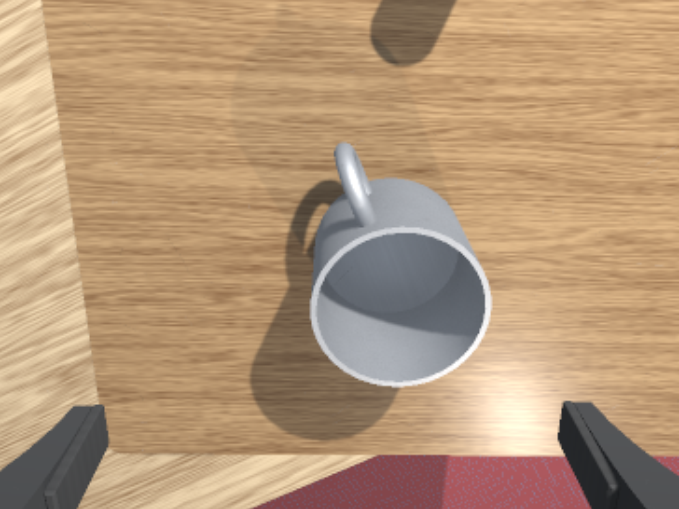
How far does point <170, 407> lie from the point of view of this shot? Roughly is fine.
From the viewpoint of this photo, point <170, 407> is 44 centimetres away.
Estimate depth: the mug near <394, 280>. Roughly is fine.
From the lens, the mug near <394, 280> is about 39 centimetres away.
Pick the farther one: point <359, 468> or point <140, 75>.
For point <359, 468> versus point <140, 75>, the deeper object is point <359, 468>.
Estimate how far from the lens point <331, 385> is. Roughly is fine.
Along the camera's viewing axis, point <331, 385> is 43 centimetres out.
What's the camera's distance to point <387, 316>? Roughly is fine.
The distance between the lens and point <387, 316> is 40 centimetres.
